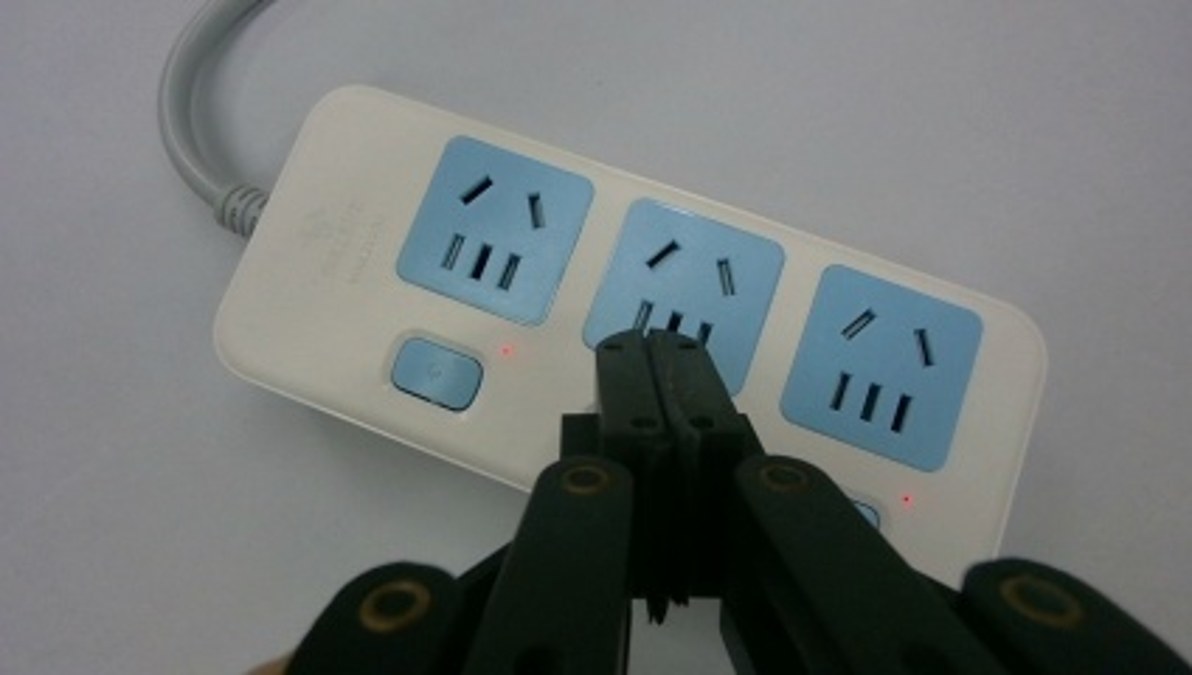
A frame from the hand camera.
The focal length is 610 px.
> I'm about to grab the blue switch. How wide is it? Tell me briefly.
Close to 0.011 m.
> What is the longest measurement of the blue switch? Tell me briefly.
I'd put the blue switch at 0.018 m.
